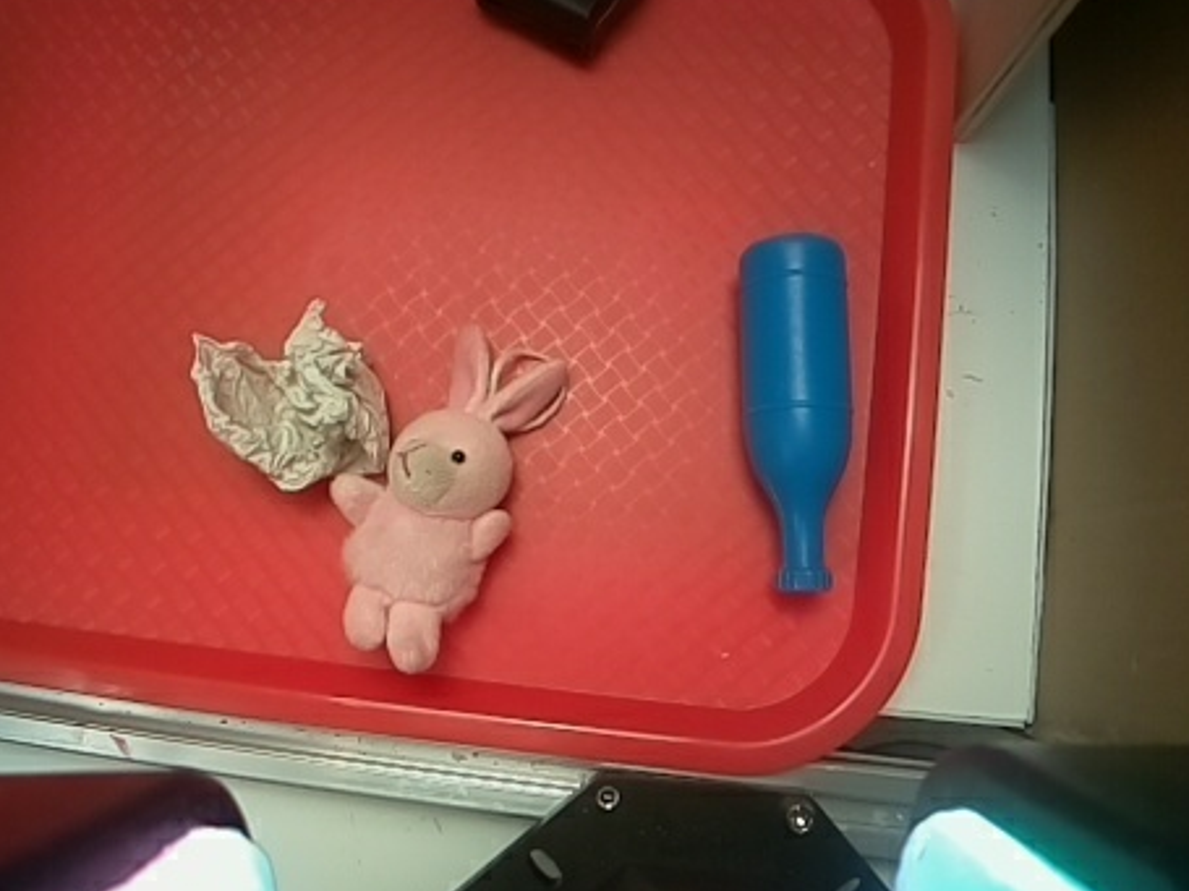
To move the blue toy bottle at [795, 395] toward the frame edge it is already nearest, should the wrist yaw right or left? left
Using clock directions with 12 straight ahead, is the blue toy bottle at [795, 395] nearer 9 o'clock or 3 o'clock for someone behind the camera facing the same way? 3 o'clock
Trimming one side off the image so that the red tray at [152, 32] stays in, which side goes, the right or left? right
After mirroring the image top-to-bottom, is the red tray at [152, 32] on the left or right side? left
